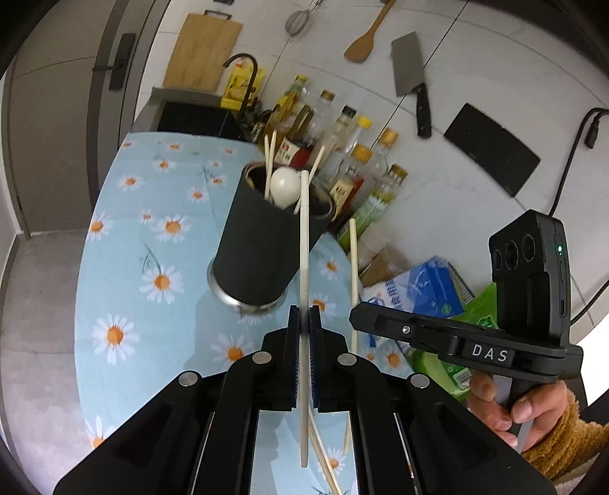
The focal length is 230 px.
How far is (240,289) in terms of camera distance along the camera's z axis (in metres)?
0.274

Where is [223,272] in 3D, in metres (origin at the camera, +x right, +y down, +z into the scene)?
(-0.099, 0.022, 0.273)

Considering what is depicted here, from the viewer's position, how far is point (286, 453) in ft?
0.616

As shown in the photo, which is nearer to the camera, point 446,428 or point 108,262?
point 446,428

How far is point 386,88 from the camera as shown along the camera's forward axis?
42.2 cm

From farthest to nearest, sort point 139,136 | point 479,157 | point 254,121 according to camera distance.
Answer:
point 254,121
point 139,136
point 479,157

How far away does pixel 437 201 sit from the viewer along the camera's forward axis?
1.223 feet

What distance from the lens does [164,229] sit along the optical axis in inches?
12.51

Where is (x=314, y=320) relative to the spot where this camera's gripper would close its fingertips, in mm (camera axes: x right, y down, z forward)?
(4, -4, -24)

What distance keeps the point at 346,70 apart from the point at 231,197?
49.2cm

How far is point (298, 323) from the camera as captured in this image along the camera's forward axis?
10.6cm

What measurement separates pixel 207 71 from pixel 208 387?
3.751ft

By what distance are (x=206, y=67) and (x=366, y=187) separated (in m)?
0.912

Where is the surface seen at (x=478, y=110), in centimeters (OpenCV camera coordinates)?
(30.2, -25.2, 26.8)

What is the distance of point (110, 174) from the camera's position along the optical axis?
32.9cm

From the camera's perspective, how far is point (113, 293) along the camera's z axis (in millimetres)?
216

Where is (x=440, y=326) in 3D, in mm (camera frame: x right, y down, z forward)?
(74, 39, 110)

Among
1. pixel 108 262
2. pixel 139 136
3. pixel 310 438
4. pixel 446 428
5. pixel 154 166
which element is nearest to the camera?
pixel 446 428

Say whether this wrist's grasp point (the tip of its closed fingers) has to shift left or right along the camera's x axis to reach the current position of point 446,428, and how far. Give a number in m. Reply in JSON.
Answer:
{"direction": "right", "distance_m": 0.043}

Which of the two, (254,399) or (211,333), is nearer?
(254,399)

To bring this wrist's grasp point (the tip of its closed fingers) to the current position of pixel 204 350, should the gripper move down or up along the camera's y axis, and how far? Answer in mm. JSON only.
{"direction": "down", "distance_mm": 75}

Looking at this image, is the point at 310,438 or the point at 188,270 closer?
the point at 310,438

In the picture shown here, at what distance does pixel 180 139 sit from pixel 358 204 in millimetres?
505

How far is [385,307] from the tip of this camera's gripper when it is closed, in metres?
0.058

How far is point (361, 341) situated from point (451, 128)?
15.96 inches

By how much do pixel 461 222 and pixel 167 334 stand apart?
1.525ft

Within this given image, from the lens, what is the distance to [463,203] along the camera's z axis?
0.331 meters
